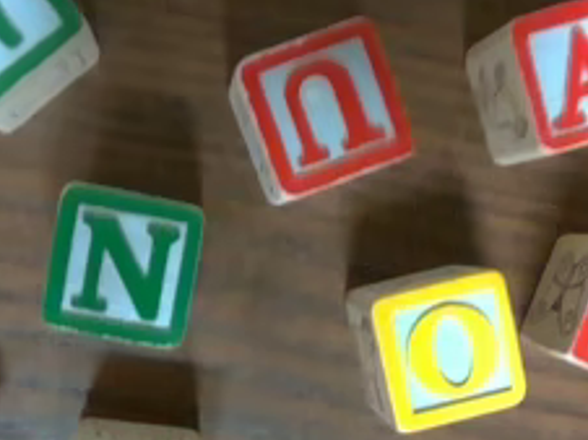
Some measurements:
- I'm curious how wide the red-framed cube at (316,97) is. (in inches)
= 1.3
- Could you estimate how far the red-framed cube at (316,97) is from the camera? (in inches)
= 6.8
